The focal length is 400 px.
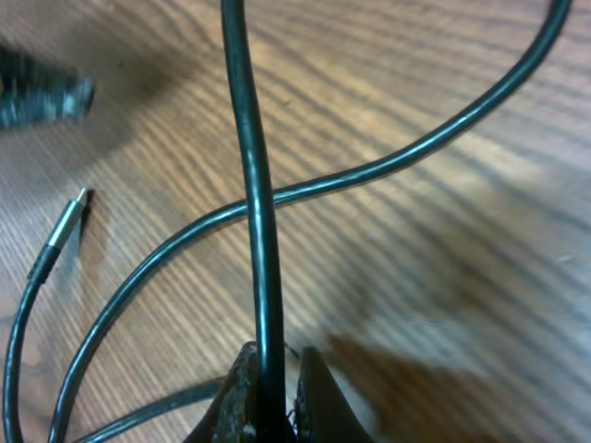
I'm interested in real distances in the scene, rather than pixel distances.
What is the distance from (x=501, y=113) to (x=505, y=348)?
60 mm

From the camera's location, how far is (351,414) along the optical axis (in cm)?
6.3

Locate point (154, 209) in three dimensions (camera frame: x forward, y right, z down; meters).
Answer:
(0.155, -0.055, -0.005)

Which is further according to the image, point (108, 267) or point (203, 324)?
point (108, 267)

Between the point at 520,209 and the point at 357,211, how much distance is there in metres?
0.042

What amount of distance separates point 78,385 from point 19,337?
0.041 meters

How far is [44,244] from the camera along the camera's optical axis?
182mm

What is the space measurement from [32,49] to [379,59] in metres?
0.203

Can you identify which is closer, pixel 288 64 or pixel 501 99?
pixel 501 99

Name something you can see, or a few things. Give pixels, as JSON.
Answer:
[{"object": "thin black cables", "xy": [254, 185]}]

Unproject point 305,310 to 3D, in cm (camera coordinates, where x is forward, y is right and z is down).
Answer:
(12.0, 0.3, 2.7)

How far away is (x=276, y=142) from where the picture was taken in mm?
136

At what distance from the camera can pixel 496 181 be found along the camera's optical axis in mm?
103

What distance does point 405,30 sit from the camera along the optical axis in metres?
0.123

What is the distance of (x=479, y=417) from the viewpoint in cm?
9.5

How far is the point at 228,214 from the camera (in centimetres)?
13.7

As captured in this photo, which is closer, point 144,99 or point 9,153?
point 144,99

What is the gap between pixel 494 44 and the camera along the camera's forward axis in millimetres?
110
